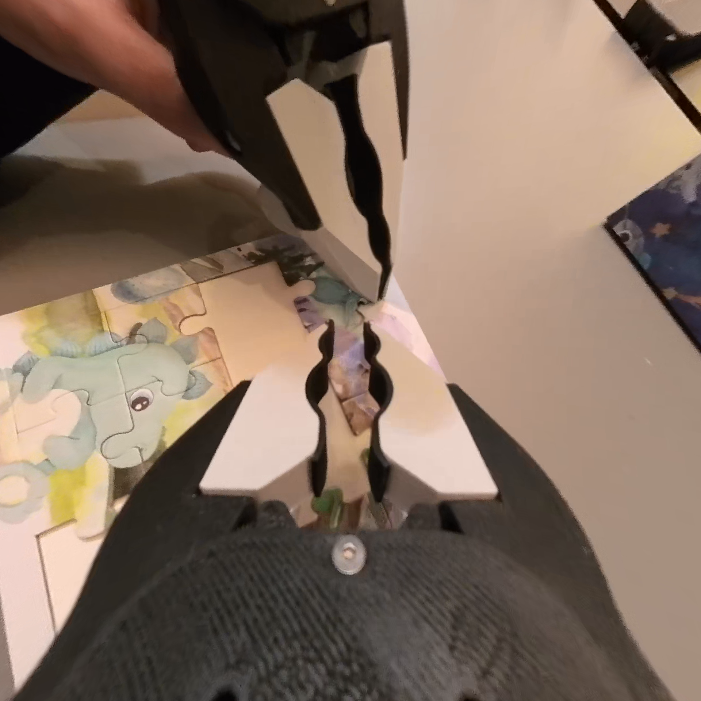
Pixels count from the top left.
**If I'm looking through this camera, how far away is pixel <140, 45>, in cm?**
9cm

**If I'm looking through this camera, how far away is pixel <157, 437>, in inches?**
6in

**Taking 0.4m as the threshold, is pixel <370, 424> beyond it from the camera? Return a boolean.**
false

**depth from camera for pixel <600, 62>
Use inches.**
10in

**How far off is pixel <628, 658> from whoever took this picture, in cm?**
4cm

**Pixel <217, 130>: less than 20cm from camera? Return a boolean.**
true

